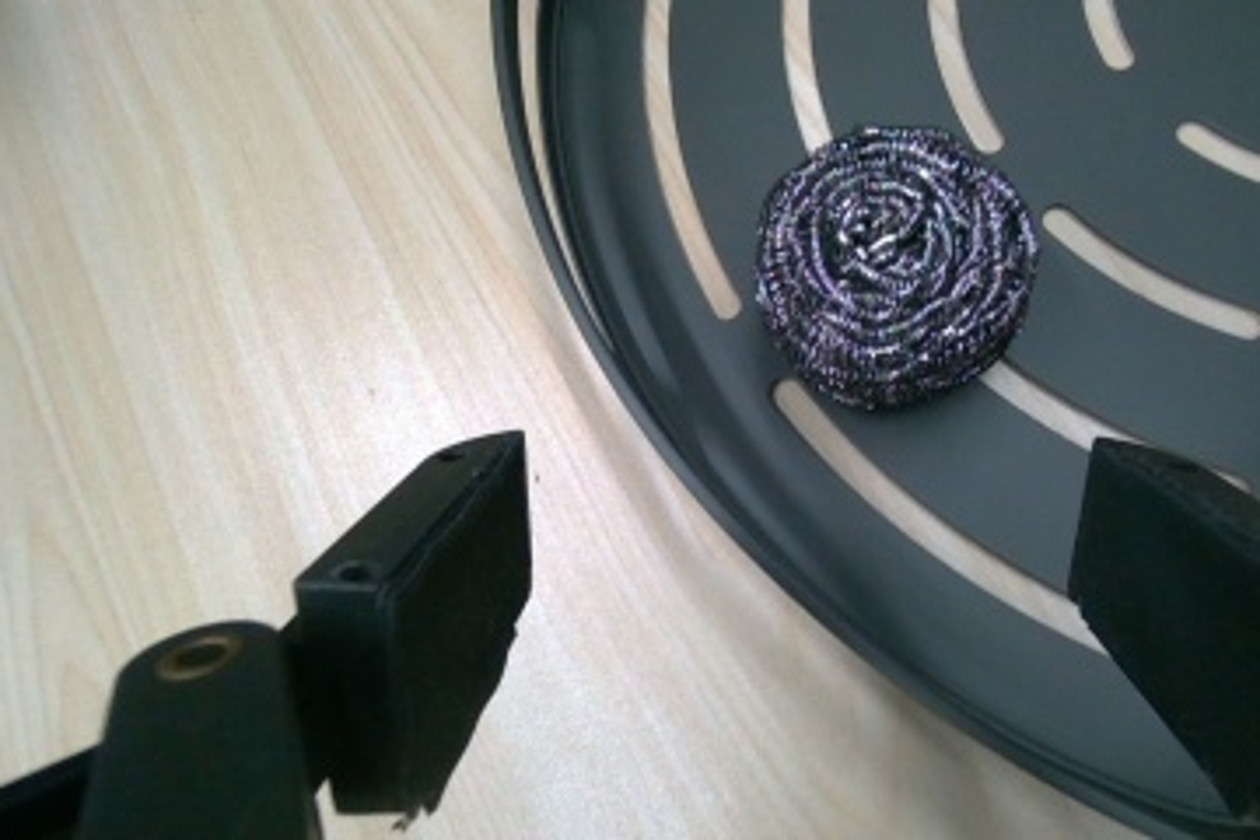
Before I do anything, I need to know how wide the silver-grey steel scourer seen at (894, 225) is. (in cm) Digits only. 5.7
